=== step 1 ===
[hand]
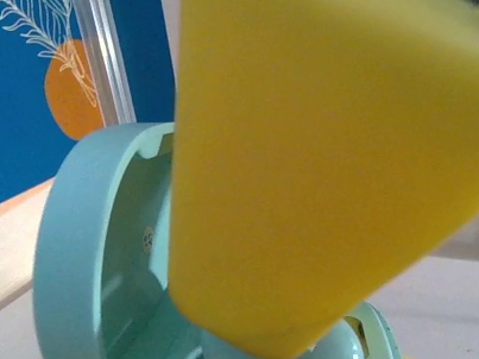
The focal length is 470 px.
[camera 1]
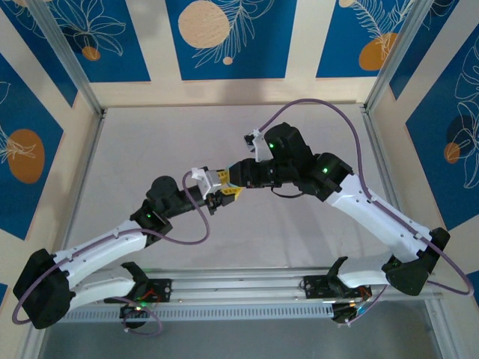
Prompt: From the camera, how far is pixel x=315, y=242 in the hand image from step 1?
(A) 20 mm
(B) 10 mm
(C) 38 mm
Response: (C) 38 mm

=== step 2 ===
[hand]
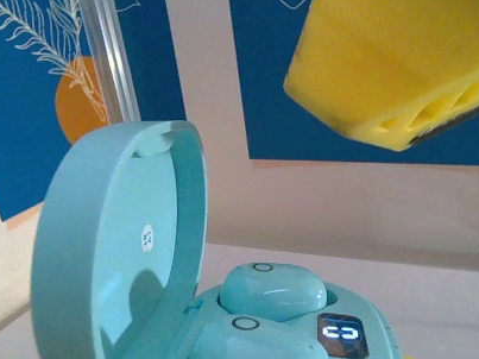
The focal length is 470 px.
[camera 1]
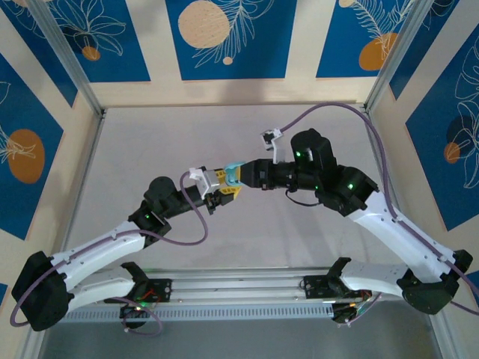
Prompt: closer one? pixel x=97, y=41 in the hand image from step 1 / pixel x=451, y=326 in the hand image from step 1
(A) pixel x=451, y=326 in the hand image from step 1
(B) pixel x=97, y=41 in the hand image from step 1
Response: (A) pixel x=451, y=326 in the hand image from step 1

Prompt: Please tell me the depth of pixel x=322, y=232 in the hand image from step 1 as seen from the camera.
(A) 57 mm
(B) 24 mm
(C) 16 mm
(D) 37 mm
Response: (D) 37 mm

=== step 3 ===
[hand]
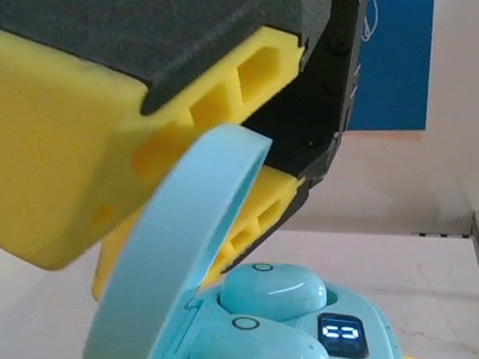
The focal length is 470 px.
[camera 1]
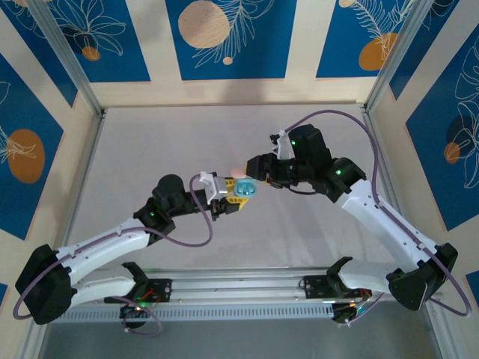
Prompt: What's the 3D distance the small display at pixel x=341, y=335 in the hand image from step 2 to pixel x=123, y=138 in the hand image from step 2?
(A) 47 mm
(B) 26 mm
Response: (A) 47 mm

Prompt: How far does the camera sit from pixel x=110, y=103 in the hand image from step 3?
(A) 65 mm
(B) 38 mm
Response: (A) 65 mm

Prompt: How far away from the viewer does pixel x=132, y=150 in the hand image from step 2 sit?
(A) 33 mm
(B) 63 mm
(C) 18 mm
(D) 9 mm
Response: (B) 63 mm

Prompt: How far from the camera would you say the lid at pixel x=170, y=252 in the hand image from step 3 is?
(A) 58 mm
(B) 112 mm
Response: (A) 58 mm

